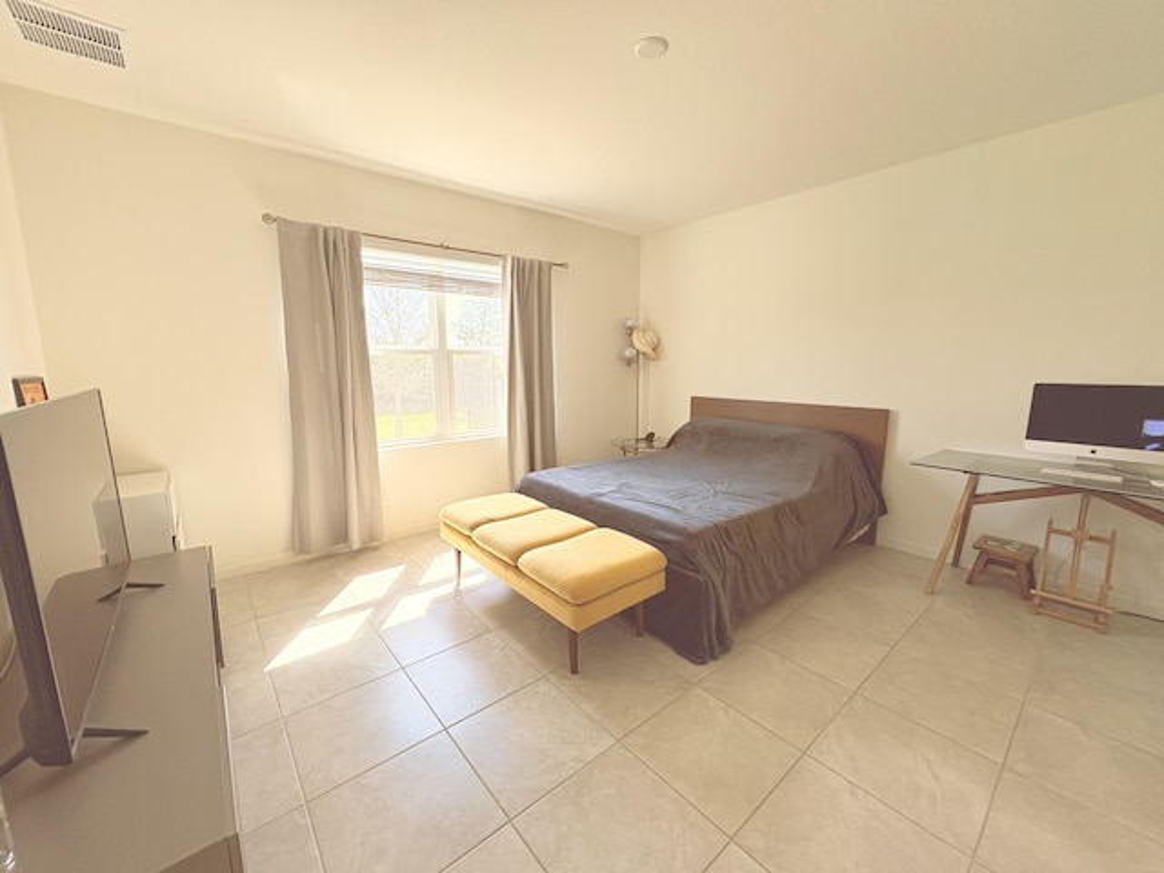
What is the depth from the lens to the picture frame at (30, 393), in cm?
165.4
